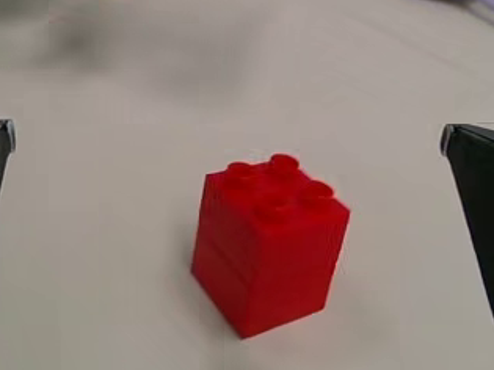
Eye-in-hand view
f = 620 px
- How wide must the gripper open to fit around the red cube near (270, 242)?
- 4.3 centimeters
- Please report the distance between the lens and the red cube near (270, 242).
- 16.3 centimeters
